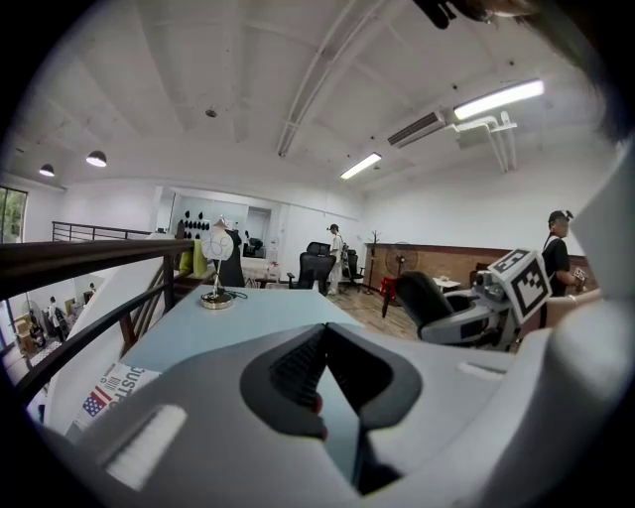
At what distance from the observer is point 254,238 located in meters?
4.917

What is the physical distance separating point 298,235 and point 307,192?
1178 mm

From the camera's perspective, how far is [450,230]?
2.383 m

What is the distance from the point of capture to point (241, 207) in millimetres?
4492

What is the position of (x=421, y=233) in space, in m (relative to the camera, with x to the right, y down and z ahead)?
(2.289, -0.420, 2.976)

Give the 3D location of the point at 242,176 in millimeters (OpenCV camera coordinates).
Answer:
(-1843, -1836, 3144)

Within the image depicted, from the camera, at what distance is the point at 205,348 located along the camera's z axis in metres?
0.315

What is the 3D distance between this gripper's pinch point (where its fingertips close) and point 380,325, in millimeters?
2406

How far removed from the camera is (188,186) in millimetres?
2639

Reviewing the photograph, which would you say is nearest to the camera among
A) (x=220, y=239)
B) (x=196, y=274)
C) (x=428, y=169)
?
(x=220, y=239)

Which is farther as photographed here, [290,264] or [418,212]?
[290,264]

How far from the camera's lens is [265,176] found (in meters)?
3.362

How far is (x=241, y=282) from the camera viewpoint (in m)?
1.394

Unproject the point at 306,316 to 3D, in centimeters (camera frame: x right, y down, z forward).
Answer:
(-6.1, 29.5, 65.9)

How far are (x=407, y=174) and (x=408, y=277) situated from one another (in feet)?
13.479

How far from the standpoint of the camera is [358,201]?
4564mm

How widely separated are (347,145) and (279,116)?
5.070 feet

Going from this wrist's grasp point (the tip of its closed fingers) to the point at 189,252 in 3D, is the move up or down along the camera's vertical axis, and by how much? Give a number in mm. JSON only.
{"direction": "up", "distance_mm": 52}

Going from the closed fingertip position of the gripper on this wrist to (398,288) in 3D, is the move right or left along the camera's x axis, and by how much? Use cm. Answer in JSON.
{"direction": "right", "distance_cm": 9.9}

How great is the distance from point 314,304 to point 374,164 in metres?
3.594

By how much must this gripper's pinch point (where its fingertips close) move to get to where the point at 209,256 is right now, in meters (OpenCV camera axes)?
(-0.435, -0.037, 0.398)

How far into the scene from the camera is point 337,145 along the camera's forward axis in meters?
2.923

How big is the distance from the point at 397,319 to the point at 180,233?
4797 millimetres

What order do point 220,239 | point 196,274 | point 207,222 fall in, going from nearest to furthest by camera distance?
point 220,239 → point 196,274 → point 207,222

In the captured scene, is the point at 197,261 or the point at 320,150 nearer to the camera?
the point at 197,261

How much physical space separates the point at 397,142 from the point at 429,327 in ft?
8.560
